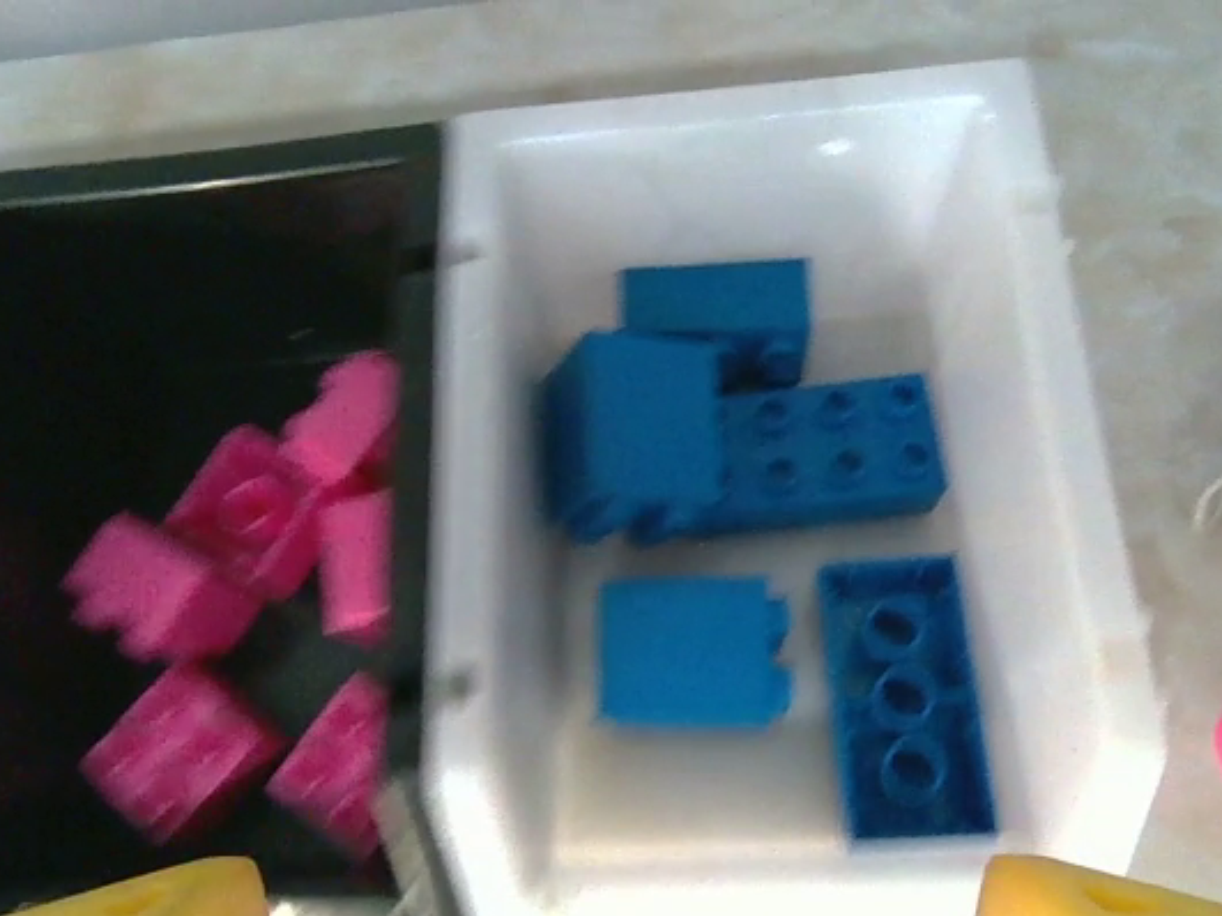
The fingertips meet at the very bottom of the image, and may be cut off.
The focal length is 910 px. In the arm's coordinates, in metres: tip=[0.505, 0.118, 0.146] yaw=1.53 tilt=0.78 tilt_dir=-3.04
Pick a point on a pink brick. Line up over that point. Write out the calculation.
Pink brick: at (185, 753)
Spot straight below the gripper: (684, 885)
Error right in the image ≈ -0.122 m
Error up in the image ≈ 0.029 m
Image right, in the arm's axes = (cos(yaw), sin(yaw)) = (cos(1.53), sin(1.53)) = (0.041, 0.999)
Image up, in the arm's axes = (-sin(yaw), cos(yaw)) = (-0.999, 0.041)
Move = error right * image right + error up * image up = -0.122 * (0.041, 0.999) + 0.029 * (-0.999, 0.041) = (-0.034, -0.121) m
New position = tip + move = (0.505, 0.118) + (-0.034, -0.121) = (0.471, -0.003) m
Length of the move = sqrt((-0.034)^2 + (-0.121)^2) = 0.126 m
Lined up already (within 0.02 m)? 0.126 >= 0.02, so no
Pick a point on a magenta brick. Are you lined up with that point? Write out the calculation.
Magenta brick: at (245, 512)
Spot straight below the gripper: (684, 885)
Error right in the image ≈ -0.113 m
Error up in the image ≈ 0.091 m
Image right, in the arm's axes = (cos(yaw), sin(yaw)) = (cos(1.53), sin(1.53)) = (0.041, 0.999)
Image up, in the arm's axes = (-sin(yaw), cos(yaw)) = (-0.999, 0.041)
Move = error right * image right + error up * image up = -0.113 * (0.041, 0.999) + 0.091 * (-0.999, 0.041) = (-0.096, -0.109) m
New position = tip + move = (0.505, 0.118) + (-0.096, -0.109) = (0.409, 0.009) m
Length of the move = sqrt((-0.096)^2 + (-0.109)^2) = 0.145 m
Lined up (within 0.02 m)? 0.145 >= 0.02, so no
